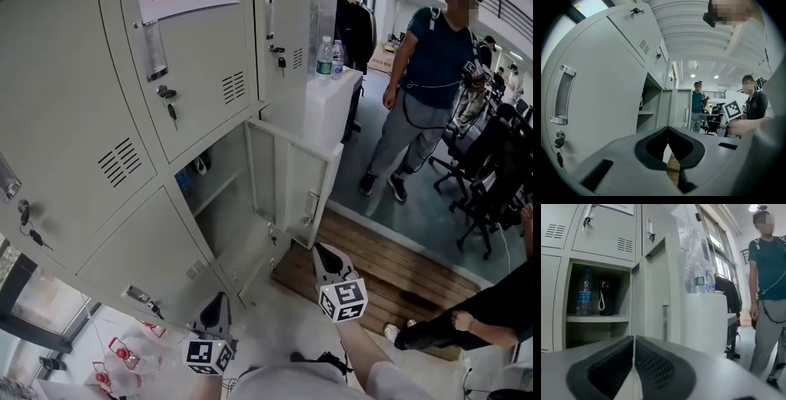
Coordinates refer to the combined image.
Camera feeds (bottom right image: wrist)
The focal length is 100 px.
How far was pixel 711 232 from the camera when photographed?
3211 mm

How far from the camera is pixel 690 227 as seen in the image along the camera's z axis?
869 mm

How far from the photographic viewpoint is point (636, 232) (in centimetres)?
42.4

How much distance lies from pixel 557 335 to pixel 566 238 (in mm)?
347

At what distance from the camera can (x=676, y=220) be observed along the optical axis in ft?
2.16

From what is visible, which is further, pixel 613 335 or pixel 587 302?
pixel 613 335

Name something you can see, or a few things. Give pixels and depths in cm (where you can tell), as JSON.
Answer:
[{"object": "dark flask", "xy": [606, 298], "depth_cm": 46.0}, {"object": "door", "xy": [653, 290]}, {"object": "water bottle", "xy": [585, 294]}]

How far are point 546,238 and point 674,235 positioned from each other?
0.68 m

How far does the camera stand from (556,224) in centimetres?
18.5

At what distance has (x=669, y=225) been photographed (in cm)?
58.0

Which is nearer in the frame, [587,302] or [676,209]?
[587,302]

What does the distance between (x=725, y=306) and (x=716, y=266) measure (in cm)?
235.4

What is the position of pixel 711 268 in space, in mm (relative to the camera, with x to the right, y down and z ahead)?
(906, -575, 1894)

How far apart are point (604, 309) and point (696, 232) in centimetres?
113.1

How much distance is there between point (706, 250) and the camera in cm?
191.4

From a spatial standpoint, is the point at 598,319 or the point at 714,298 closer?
the point at 598,319

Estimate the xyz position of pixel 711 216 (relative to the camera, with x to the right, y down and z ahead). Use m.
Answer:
(2.341, -3.490, 3.643)

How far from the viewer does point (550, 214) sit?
15.8cm
